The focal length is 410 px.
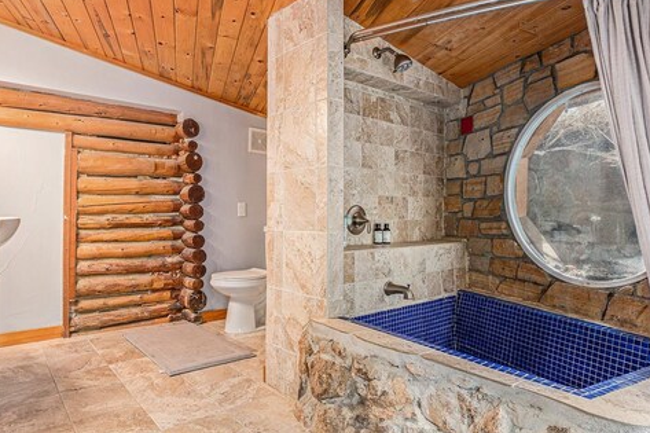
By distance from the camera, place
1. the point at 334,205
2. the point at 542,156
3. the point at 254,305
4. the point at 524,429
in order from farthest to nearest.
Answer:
the point at 254,305
the point at 542,156
the point at 334,205
the point at 524,429

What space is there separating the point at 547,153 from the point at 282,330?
78.8 inches

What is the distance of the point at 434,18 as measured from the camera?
6.51 feet

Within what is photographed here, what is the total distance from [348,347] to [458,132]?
2.03 m

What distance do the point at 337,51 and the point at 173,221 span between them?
2449 millimetres

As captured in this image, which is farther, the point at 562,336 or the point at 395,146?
the point at 395,146

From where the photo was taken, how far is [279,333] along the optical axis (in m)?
2.42

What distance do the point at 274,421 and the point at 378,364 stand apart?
2.41ft

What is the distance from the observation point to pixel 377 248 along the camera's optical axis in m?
2.49

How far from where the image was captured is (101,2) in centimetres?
237

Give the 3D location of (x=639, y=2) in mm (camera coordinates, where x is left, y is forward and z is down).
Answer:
(-1117, 1586, -771)

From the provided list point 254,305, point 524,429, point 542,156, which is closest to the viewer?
point 524,429

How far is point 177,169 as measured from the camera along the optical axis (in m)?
3.86

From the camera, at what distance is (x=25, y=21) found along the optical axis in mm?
2784

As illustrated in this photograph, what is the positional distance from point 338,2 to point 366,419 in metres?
2.05

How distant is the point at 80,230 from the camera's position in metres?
3.35

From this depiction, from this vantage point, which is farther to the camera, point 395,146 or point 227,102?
point 227,102

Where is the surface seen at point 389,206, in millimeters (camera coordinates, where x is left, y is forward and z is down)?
(-426, 2832, -67)

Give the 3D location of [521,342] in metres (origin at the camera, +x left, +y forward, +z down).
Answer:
(-1.17, 2.62, 0.77)

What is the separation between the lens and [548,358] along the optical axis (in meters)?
2.47

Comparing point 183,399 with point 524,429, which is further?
point 183,399

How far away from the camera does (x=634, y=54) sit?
5.20ft

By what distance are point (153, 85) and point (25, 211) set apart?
155cm
